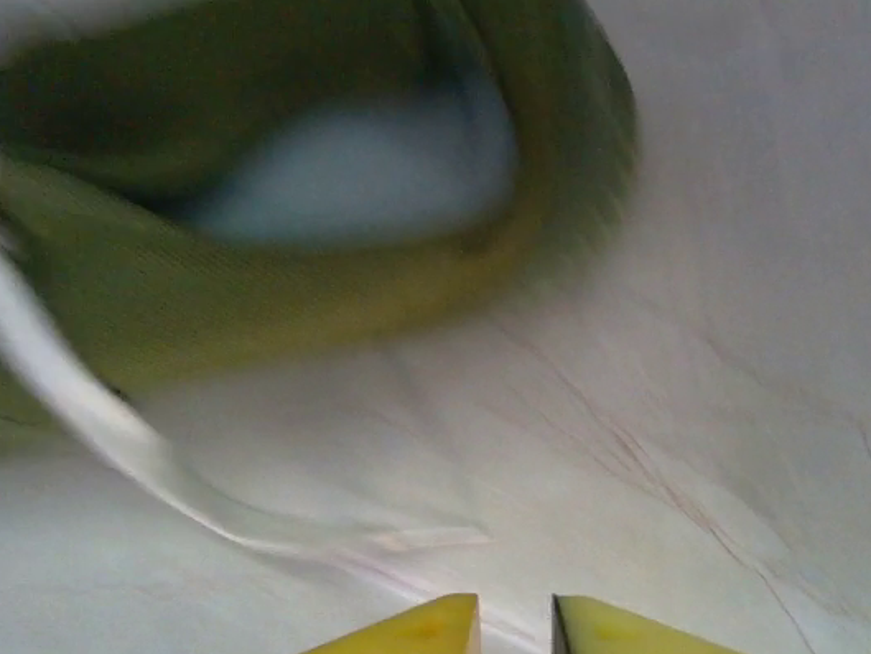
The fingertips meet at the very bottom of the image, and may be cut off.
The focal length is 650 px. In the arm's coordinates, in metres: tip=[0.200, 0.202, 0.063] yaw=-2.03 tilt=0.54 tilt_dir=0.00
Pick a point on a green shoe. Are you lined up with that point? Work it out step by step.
Green shoe: pixel (137, 130)
Spot straight below the gripper: (581, 541)
Offset right in the image ≈ -0.108 m
Offset up in the image ≈ 0.101 m
Image right, in the arm's axes = (cos(yaw), sin(yaw)) = (cos(-2.03), sin(-2.03)) = (-0.443, -0.896)
Image up, in the arm's axes = (-sin(yaw), cos(yaw)) = (0.896, -0.443)
Move = offset right * image right + offset up * image up = -0.108 * (-0.443, -0.896) + 0.101 * (0.896, -0.443) = (0.138, 0.052) m
New position = tip + move = (0.200, 0.202) + (0.138, 0.052) = (0.338, 0.254) m
Length of the move = sqrt(0.138^2 + 0.052^2) = 0.147 m
Lined up (within 0.02 m)? 0.147 >= 0.02, so no
